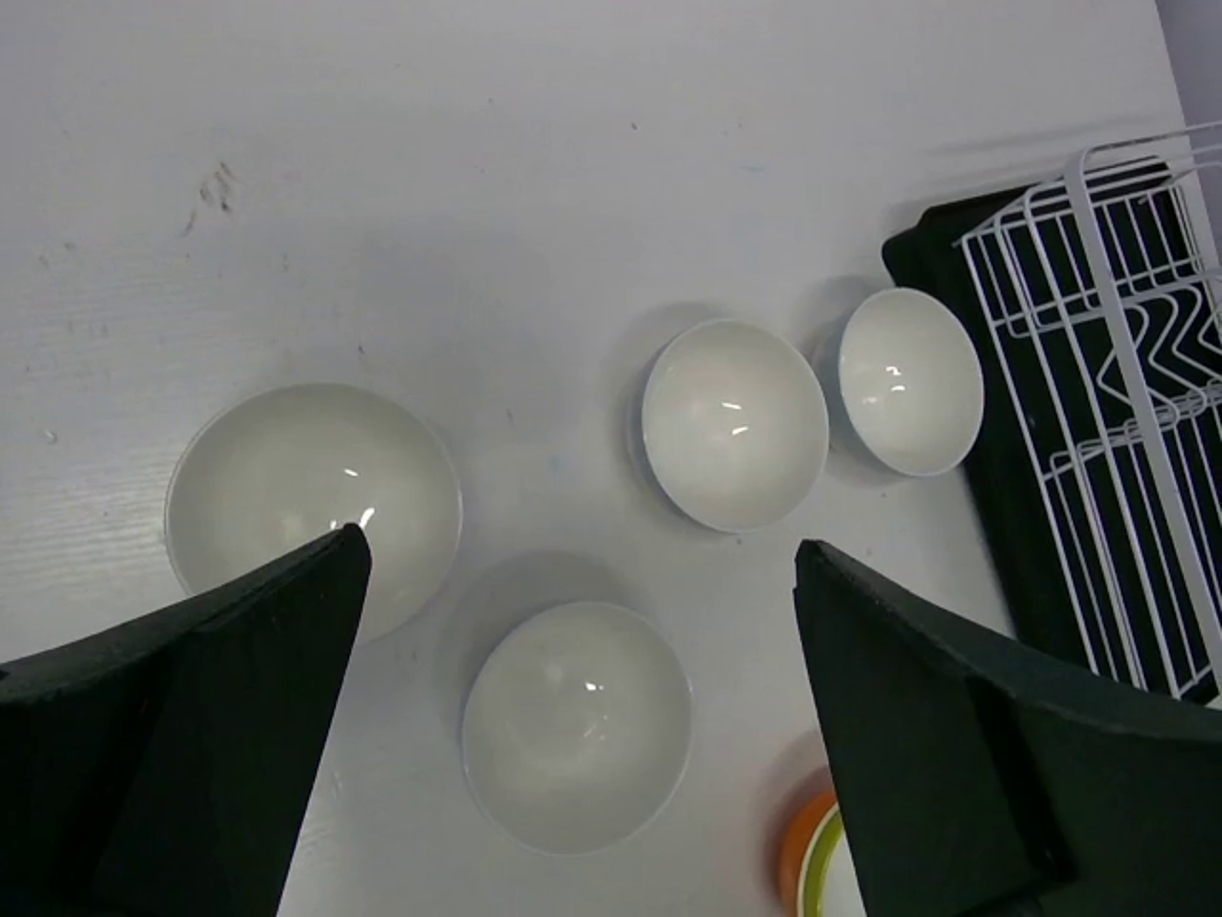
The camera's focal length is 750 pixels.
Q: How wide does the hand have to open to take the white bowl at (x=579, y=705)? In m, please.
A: 0.116 m
